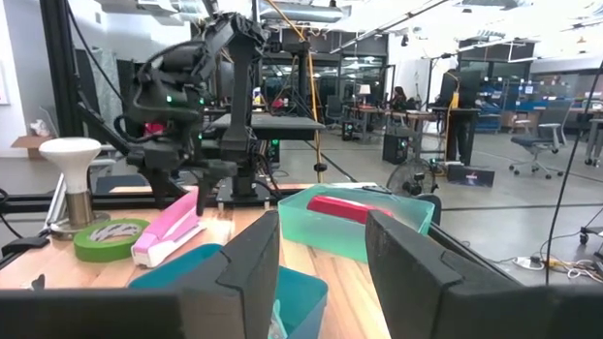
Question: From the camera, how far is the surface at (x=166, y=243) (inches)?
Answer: 19.6

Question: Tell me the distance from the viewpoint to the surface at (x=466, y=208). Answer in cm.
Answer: 314.9

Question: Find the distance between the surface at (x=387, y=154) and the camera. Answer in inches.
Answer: 193.4

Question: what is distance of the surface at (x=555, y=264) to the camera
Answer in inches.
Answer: 84.6

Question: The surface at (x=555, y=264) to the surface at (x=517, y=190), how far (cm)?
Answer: 184.5

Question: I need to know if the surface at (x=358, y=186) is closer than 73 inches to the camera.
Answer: yes

